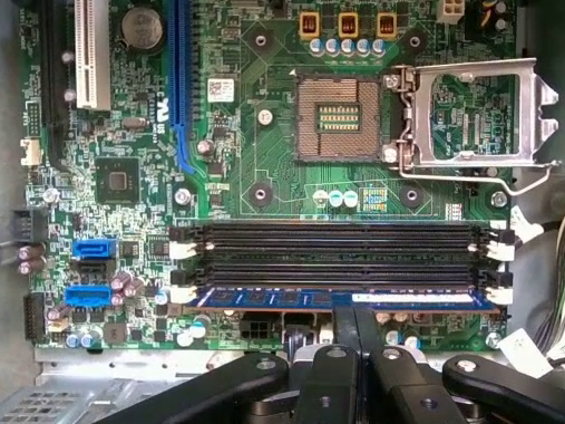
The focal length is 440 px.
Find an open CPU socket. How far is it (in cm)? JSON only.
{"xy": [343, 118], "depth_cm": 21.6}
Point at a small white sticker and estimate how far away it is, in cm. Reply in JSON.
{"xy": [220, 87], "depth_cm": 21.6}
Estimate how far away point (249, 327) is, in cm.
21.2
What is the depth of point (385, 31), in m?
0.209
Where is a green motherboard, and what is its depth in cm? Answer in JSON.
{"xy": [268, 170], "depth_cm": 21.9}
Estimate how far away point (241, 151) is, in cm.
21.9
